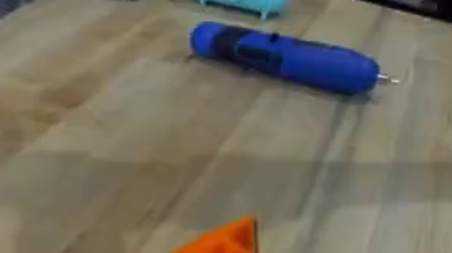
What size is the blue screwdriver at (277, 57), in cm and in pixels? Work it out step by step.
Actual size ≈ 21.0 cm
Edges: (190, 39), (381, 79)
Apparent size = sqrt((381 - 190)^2 + (79 - 39)^2) = 195 px
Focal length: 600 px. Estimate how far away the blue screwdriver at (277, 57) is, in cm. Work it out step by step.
Depth = focal length * actual size / apparent size = 600 * 21.0 / 195 = 64.6 cm
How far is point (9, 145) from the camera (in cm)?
48.0
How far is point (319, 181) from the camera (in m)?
0.507
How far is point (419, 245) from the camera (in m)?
0.458
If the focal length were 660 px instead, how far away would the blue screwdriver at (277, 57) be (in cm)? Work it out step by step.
Depth = focal length * actual size / apparent size = 660 * 21.0 / 195 = 71.1 cm
